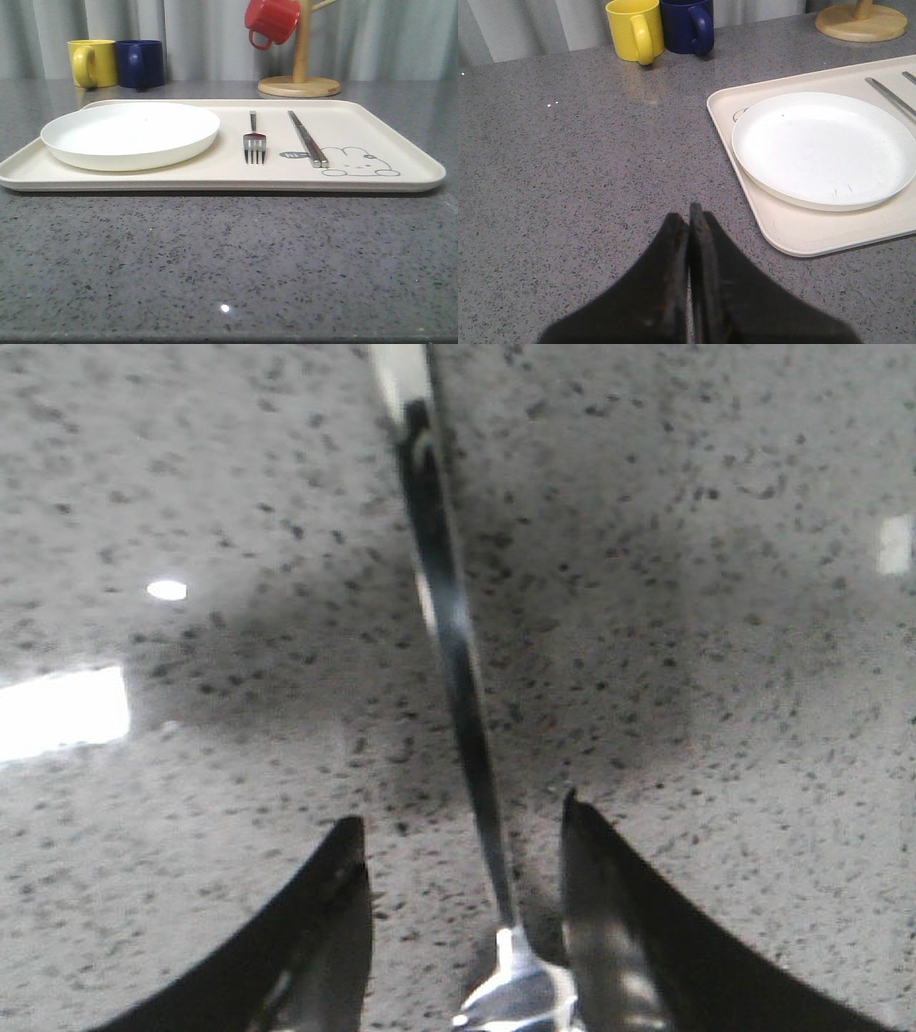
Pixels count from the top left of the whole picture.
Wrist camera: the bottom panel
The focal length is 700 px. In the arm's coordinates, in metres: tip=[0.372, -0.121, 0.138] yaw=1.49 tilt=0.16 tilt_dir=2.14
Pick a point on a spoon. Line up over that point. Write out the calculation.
Spoon: at (455, 653)
Going straight down, the gripper lands at: (451, 791)
Offset right in the picture: about 0.002 m
Offset up in the picture: about 0.029 m
Picture right, in the arm's axes = (cos(yaw), sin(yaw)) = (cos(1.49), sin(1.49)) = (0.081, 0.997)
Picture up, in the arm's axes = (-sin(yaw), cos(yaw)) = (-0.997, 0.081)
Move = offset right * picture right + offset up * picture up = 0.002 * (0.081, 0.997) + 0.029 * (-0.997, 0.081) = (-0.029, 0.004) m
Goal = tip + move = (0.372, -0.121) + (-0.029, 0.004) = (0.343, -0.117) m
Distance to move = sqrt((-0.029)^2 + 0.004^2) = 0.029 m
Lined up already (within 0.02 m)? 0.029 >= 0.02, so no
